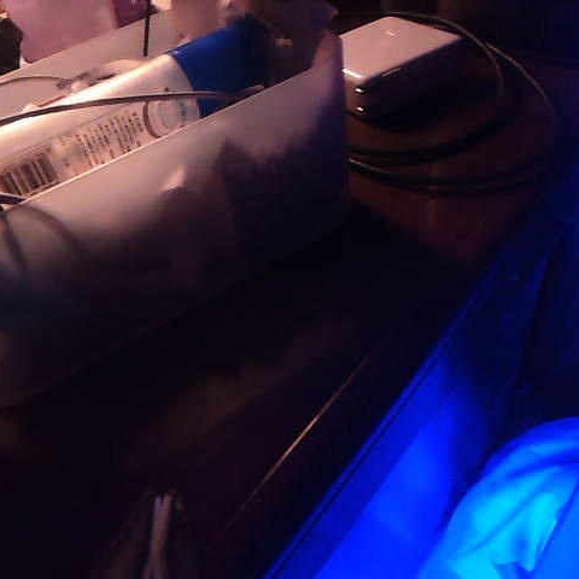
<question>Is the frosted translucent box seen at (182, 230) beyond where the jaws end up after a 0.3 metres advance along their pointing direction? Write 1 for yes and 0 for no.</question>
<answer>0</answer>
